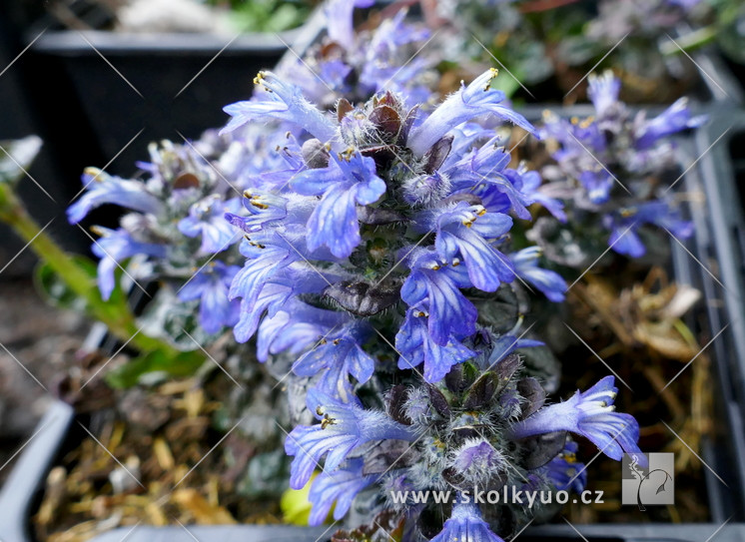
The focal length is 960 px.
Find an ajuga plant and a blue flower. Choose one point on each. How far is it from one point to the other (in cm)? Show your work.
Ajuga plant: pixel (611, 178), depth ≈ 20.1 cm
Blue flower: pixel (587, 420), depth ≈ 14.7 cm
Offset in the image plane ≈ 4.6 cm
Depth offset = 20.1 - 14.7 = 5.4 cm
Total distance = √(offset in the image plane² + depth offset²) = √(4.6² + 5.4²) = 7.1 cm
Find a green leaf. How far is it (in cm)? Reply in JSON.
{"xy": [155, 368], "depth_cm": 20.7}
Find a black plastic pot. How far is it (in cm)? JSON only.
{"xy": [140, 88], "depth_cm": 27.7}
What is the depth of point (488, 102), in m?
0.148
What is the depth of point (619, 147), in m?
0.206
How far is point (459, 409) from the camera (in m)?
0.148
